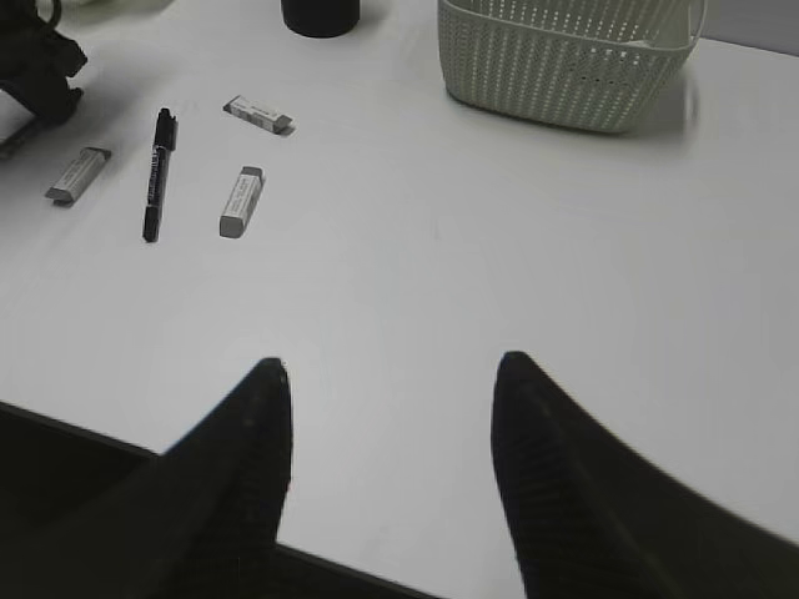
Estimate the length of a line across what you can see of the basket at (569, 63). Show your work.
Actual span ≈ 18.3 cm
Edge pixels: (442, 66), (681, 66)
Span in the image = 681 - 442 = 239 px
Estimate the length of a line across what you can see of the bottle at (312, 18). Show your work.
Actual span ≈ 7.1 cm
Edge pixels: (284, 18), (358, 18)
Span in the image = 358 - 284 = 74 px
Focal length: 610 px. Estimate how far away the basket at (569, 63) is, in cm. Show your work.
Distance from the camera = focal length · actual span / span in the image = 610 · 18.3 / 239 = 46.7 cm
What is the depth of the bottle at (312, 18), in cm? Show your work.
Distance from the camera = focal length · actual span / span in the image = 610 · 7.1 / 74 = 58.5 cm
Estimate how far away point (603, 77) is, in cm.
47.0
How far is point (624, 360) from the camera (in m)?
0.380
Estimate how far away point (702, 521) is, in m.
0.068
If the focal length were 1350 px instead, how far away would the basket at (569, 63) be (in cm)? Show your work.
Distance from the camera = focal length · actual span / span in the image = 1350 · 18.3 / 239 = 103.4 cm
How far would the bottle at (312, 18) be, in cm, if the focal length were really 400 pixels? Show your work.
Distance from the camera = focal length · actual span / span in the image = 400 · 7.1 / 74 = 38.4 cm
